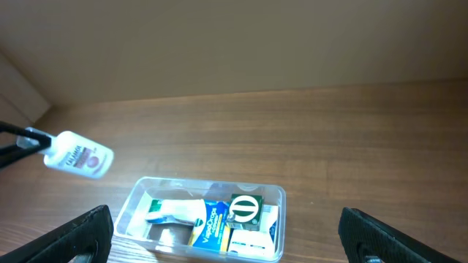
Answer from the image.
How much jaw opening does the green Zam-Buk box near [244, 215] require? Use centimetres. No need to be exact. 6 centimetres
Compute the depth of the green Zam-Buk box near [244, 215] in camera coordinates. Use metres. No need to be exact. 0.44 metres
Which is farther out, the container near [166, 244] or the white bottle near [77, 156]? The container
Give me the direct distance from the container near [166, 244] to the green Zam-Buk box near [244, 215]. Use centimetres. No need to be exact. 17 centimetres
